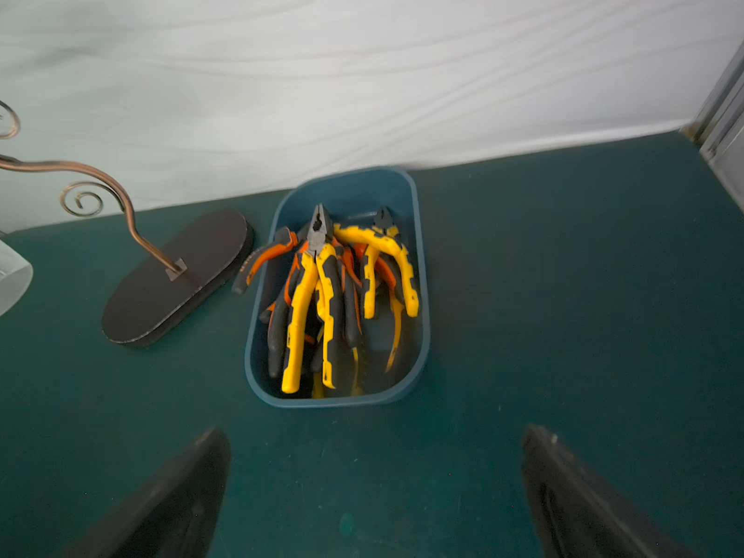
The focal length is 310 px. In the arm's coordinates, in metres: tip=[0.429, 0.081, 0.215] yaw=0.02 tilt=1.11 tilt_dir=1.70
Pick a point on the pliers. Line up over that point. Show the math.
Pliers: at (311, 290)
Going straight down, the gripper lands at: (423, 495)
Error right in the picture ~ -0.082 m
Error up in the picture ~ 0.147 m
Picture right, in the arm's axes = (cos(yaw), sin(yaw)) = (cos(0.02), sin(0.02)) = (1.000, 0.020)
Picture up, in the arm's axes = (-sin(yaw), cos(yaw)) = (-0.020, 1.000)
Move = error right * picture right + error up * picture up = -0.082 * (1.000, 0.020) + 0.147 * (-0.020, 1.000) = (-0.085, 0.145) m
Target = tip + move = (0.429, 0.081) + (-0.085, 0.145) = (0.344, 0.226) m
Length of the move = sqrt((-0.085)**2 + 0.145**2) = 0.168 m
Lined up to begin with (within 0.02 m)? 0.168 >= 0.02, so no
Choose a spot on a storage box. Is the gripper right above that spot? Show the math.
Storage box: at (330, 401)
Going straight down, the gripper lands at: (423, 495)
Error right in the picture ~ -0.061 m
Error up in the picture ~ 0.055 m
Picture right, in the arm's axes = (cos(yaw), sin(yaw)) = (cos(0.02), sin(0.02)) = (1.000, 0.020)
Picture up, in the arm's axes = (-sin(yaw), cos(yaw)) = (-0.020, 1.000)
Move = error right * picture right + error up * picture up = -0.061 * (1.000, 0.020) + 0.055 * (-0.020, 1.000) = (-0.062, 0.054) m
Target = tip + move = (0.429, 0.081) + (-0.062, 0.054) = (0.367, 0.135) m
Length of the move = sqrt((-0.062)**2 + 0.054**2) = 0.082 m
Lined up (within 0.02 m)? 0.082 >= 0.02, so no
